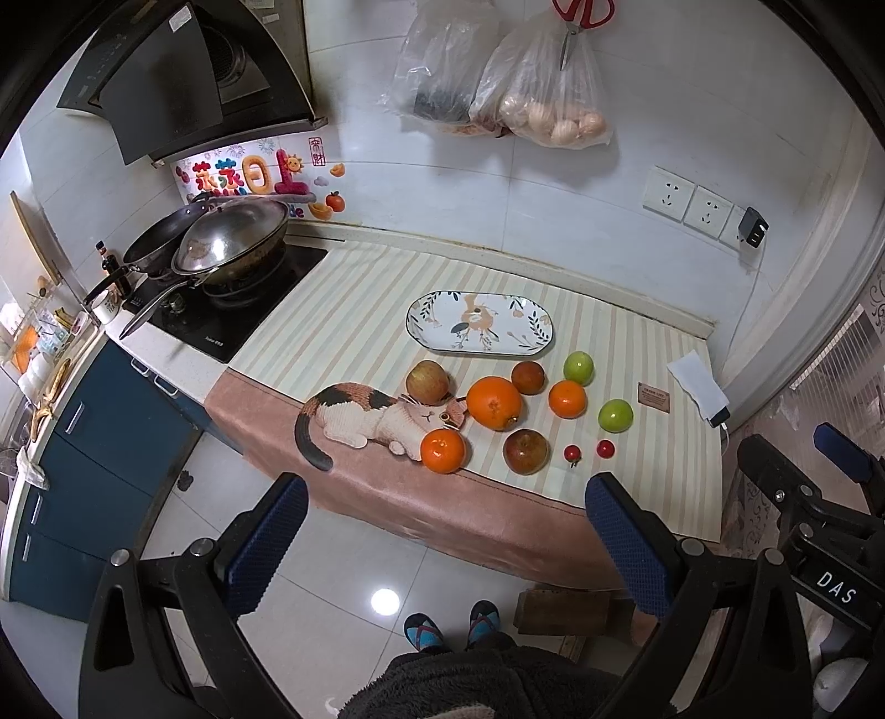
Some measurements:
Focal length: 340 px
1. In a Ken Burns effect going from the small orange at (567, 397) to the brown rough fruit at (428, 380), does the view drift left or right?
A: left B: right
A
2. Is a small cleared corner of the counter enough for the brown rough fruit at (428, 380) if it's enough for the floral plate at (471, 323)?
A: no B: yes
B
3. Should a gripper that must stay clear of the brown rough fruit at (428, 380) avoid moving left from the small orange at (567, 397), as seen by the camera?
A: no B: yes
B
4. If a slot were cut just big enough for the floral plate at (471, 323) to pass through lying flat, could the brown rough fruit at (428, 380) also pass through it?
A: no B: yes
B
